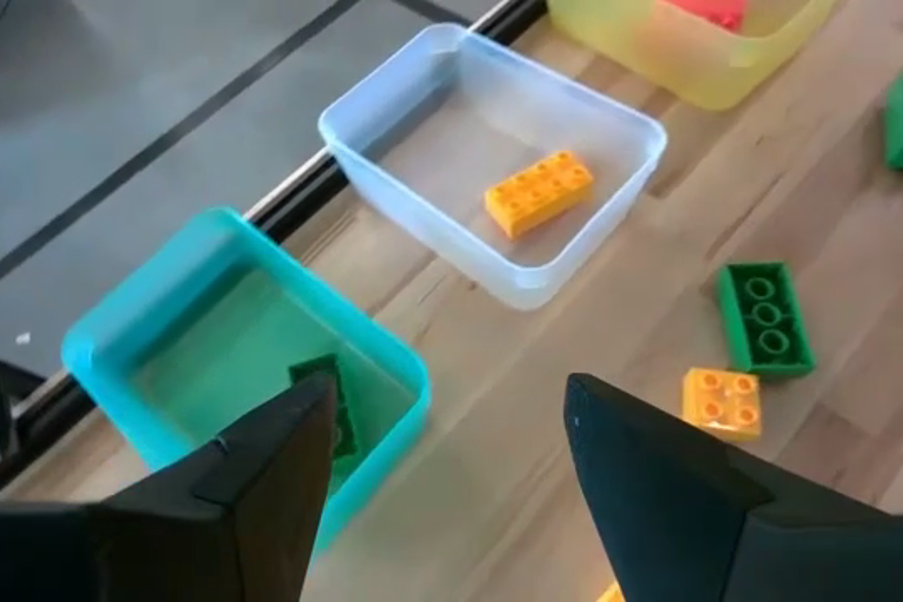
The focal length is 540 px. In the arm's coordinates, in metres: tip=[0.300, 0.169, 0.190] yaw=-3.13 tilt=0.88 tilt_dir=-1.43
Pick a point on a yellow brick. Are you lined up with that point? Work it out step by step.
Yellow brick: at (544, 191)
Where the gripper would land if lowered straight down: (496, 531)
Gap right in the picture ≈ 0.048 m
Gap up in the picture ≈ 0.203 m
Picture right, in the arm's axes = (cos(yaw), sin(yaw)) = (cos(-3.13), sin(-3.13)) = (-1.000, -0.012)
Picture up, in the arm's axes = (-sin(yaw), cos(yaw)) = (0.012, -1.000)
Move = gap right · picture right + gap up · picture up = 0.048 · (-1.000, -0.012) + 0.203 · (0.012, -1.000) = (-0.046, -0.204) m
Target = tip + move = (0.300, 0.169) + (-0.046, -0.204) = (0.254, -0.035) m
Length of the move = √((-0.046)² + (-0.204)²) = 0.209 m
Lined up (within 0.02 m)? 0.209 ≥ 0.02, so no
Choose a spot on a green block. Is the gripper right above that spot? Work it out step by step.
Green block: at (770, 350)
Where the gripper would land if lowered straight down: (496, 531)
Gap right in the picture ≈ 0.151 m
Gap up in the picture ≈ 0.082 m
Picture right, in the arm's axes = (cos(yaw), sin(yaw)) = (cos(-3.13), sin(-3.13)) = (-1.000, -0.012)
Picture up, in the arm's axes = (-sin(yaw), cos(yaw)) = (0.012, -1.000)
Move = gap right · picture right + gap up · picture up = 0.151 · (-1.000, -0.012) + 0.082 · (0.012, -1.000) = (-0.150, -0.084) m
Target = tip + move = (0.300, 0.169) + (-0.150, -0.084) = (0.150, 0.085) m
Length of the move = √((-0.150)² + (-0.084)²) = 0.172 m
Lined up (within 0.02 m)? 0.172 ≥ 0.02, so no
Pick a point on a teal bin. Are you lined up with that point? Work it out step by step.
Teal bin: at (183, 350)
Where the gripper would land if lowered straight down: (496, 531)
Gap right in the picture ≈ -0.199 m
Gap up in the picture ≈ 0.117 m
Picture right, in the arm's axes = (cos(yaw), sin(yaw)) = (cos(-3.13), sin(-3.13)) = (-1.000, -0.012)
Picture up, in the arm's axes = (-sin(yaw), cos(yaw)) = (0.012, -1.000)
Move = gap right · picture right + gap up · picture up = -0.199 · (-1.000, -0.012) + 0.117 · (0.012, -1.000) = (0.200, -0.115) m
Target = tip + move = (0.300, 0.169) + (0.200, -0.115) = (0.500, 0.054) m
Length of the move = √(0.200² + (-0.115)²) = 0.231 m
Lined up (within 0.02 m)? 0.231 ≥ 0.02, so no
